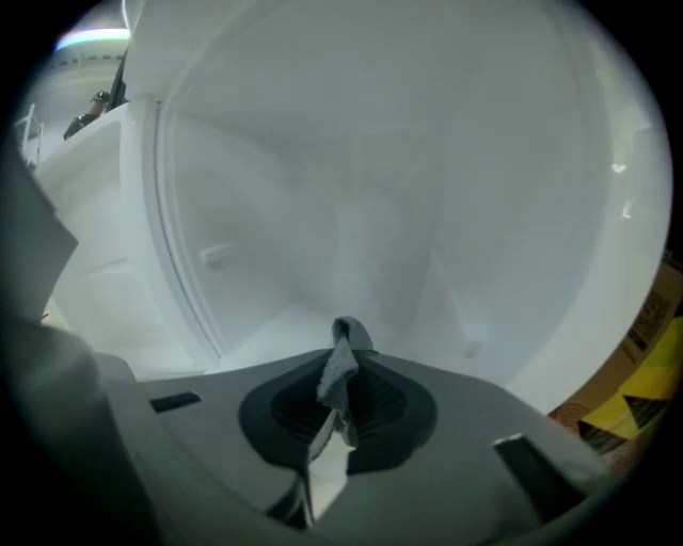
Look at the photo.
The point at (333, 402) lies at roughly 0.080 m from the camera.
The 3D distance between the point at (253, 380) and the point at (339, 399) comes to 0.053 m.
The depth at the point at (253, 380) is 0.058 m.
The range from the camera to the point at (302, 371) is 0.072 m.
The point at (379, 380) appears at a camera distance of 0.067 m.
The range from the camera to the point at (297, 370) is 0.072 m.
Relative to the camera, the point at (339, 399) sits at a depth of 0.081 m.
